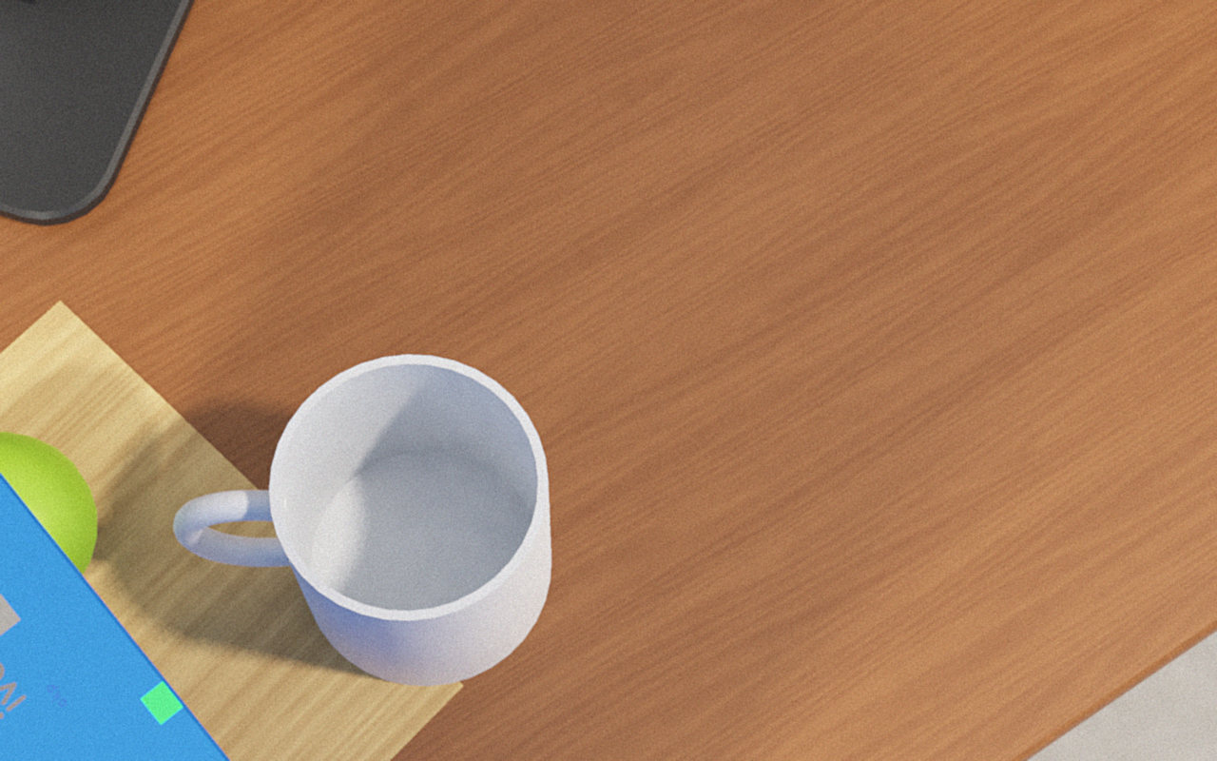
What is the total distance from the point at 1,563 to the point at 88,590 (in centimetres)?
2.0

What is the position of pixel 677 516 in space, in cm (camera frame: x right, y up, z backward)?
(2.5, -4.8, -80.8)

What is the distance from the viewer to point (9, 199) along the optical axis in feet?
2.74

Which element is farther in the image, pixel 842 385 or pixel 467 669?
pixel 842 385

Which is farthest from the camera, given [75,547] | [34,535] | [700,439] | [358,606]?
[700,439]

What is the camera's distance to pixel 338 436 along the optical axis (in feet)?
2.50

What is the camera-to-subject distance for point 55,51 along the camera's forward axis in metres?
0.86

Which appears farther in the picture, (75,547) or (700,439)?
(700,439)

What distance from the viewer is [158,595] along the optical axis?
2.607 ft

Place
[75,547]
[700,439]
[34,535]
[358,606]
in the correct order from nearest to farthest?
[34,535] < [358,606] < [75,547] < [700,439]

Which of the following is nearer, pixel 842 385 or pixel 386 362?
pixel 386 362

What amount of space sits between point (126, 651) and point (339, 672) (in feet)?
1.05

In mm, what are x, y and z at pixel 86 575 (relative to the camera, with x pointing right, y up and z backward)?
(-184, -69, -797)

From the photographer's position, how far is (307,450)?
0.74 meters

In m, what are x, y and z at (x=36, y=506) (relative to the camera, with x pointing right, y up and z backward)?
(-0.189, -0.042, -0.748)

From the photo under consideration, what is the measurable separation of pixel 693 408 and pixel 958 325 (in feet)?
0.34

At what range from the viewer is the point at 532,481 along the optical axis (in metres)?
0.76

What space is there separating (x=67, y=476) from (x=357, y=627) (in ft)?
0.39

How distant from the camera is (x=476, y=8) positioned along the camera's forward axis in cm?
87.7

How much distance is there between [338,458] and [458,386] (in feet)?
0.21

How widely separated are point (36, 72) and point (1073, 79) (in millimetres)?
396

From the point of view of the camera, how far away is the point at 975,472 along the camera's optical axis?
0.81 meters

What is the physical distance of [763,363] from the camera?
828 mm
